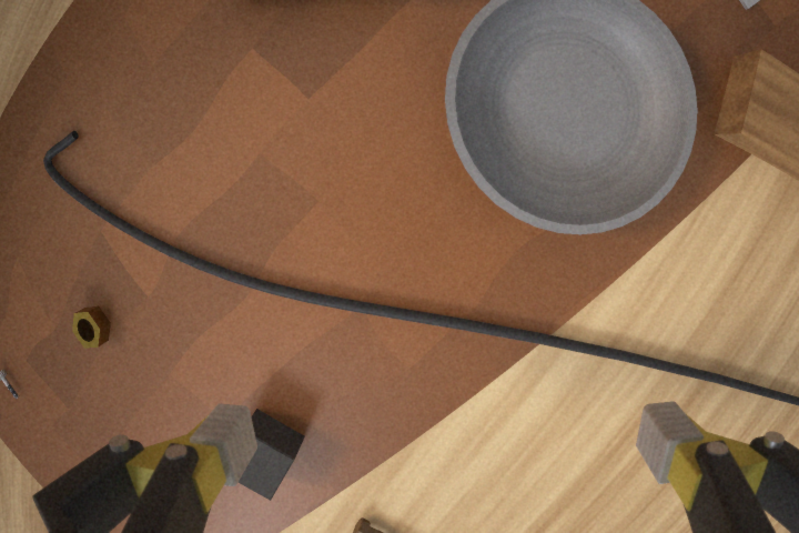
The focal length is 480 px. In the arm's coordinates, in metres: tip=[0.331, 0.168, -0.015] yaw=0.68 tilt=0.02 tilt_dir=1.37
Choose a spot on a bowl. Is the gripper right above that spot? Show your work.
Bowl: at (572, 110)
Where the gripper would land: (443, 325)
Gap right in the image ~ 0.044 m
Gap up in the image ~ 0.076 m
Image right, in the arm's axes = (cos(yaw), sin(yaw)) = (cos(0.68), sin(0.68)) = (0.778, 0.629)
Image up, in the arm's axes = (-sin(yaw), cos(yaw)) = (-0.629, 0.778)
Move = gap right * image right + gap up * image up = 0.044 * (0.778, 0.629) + 0.076 * (-0.629, 0.778) = (-0.014, 0.087) m
Target = tip + move = (0.331, 0.168) + (-0.014, 0.087) = (0.317, 0.255) m
Length of the move = sqrt((-0.014)**2 + 0.087**2) = 0.088 m
Lined up (within 0.02 m)? 0.088 >= 0.02, so no
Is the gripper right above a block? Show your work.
Block: at (270, 454)
Where the gripper would land: (443, 325)
Gap right in the image ~ -0.067 m
Gap up in the image ~ -0.048 m
Image right, in the arm's axes = (cos(yaw), sin(yaw)) = (cos(0.68), sin(0.68)) = (0.778, 0.629)
Image up, in the arm's axes = (-sin(yaw), cos(yaw)) = (-0.629, 0.778)
Move = gap right * image right + gap up * image up = -0.067 * (0.778, 0.629) + (-0.048) * (-0.629, 0.778) = (-0.022, -0.079) m
Target = tip + move = (0.331, 0.168) + (-0.022, -0.079) = (0.309, 0.089) m
Length of the move = sqrt((-0.022)**2 + (-0.079)**2) = 0.082 m
Lined up (within 0.02 m)? 0.082 >= 0.02, so no
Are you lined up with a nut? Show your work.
Nut: at (86, 329)
Where the gripper would land: (443, 325)
Gap right in the image ~ -0.159 m
Gap up in the image ~ -0.005 m
Image right, in the arm's axes = (cos(yaw), sin(yaw)) = (cos(0.68), sin(0.68)) = (0.778, 0.629)
Image up, in the arm's axes = (-sin(yaw), cos(yaw)) = (-0.629, 0.778)
Move = gap right * image right + gap up * image up = -0.159 * (0.778, 0.629) + (-0.005) * (-0.629, 0.778) = (-0.121, -0.104) m
Target = tip + move = (0.331, 0.168) + (-0.121, -0.104) = (0.210, 0.064) m
Length of the move = sqrt((-0.121)**2 + (-0.104)**2) = 0.160 m
Lined up (within 0.02 m)? 0.160 >= 0.02, so no
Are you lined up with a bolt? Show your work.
Bolt: at (6, 382)
Where the gripper would land: (443, 325)
Gap right in the image ~ -0.237 m
Gap up in the image ~ -0.040 m
Image right, in the arm's axes = (cos(yaw), sin(yaw)) = (cos(0.68), sin(0.68)) = (0.778, 0.629)
Image up, in the arm's axes = (-sin(yaw), cos(yaw)) = (-0.629, 0.778)
Move = gap right * image right + gap up * image up = -0.237 * (0.778, 0.629) + (-0.040) * (-0.629, 0.778) = (-0.159, -0.180) m
Target = tip + move = (0.331, 0.168) + (-0.159, -0.180) = (0.172, -0.012) m
Length of the move = sqrt((-0.159)**2 + (-0.180)**2) = 0.240 m
Lined up (within 0.02 m)? 0.240 >= 0.02, so no
